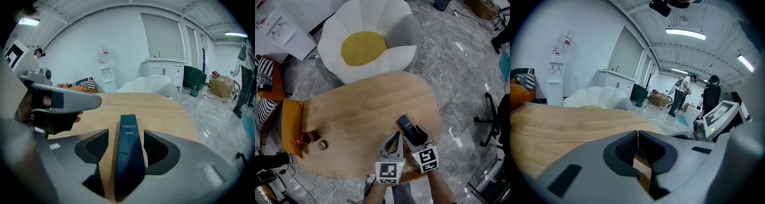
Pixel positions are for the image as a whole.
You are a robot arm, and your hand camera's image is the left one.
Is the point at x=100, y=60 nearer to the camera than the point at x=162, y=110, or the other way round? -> the point at x=162, y=110
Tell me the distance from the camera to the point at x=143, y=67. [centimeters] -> 137.0 cm
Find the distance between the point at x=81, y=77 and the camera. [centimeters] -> 151.6 cm
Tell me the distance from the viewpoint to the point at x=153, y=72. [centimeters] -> 108.2 cm
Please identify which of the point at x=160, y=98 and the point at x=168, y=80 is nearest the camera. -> the point at x=160, y=98
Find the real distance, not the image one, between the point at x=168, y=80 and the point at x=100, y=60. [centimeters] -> 136.5 cm
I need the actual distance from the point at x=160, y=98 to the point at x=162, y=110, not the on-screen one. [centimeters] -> 9.4 cm
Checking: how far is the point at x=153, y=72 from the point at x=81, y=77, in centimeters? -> 196.3 cm
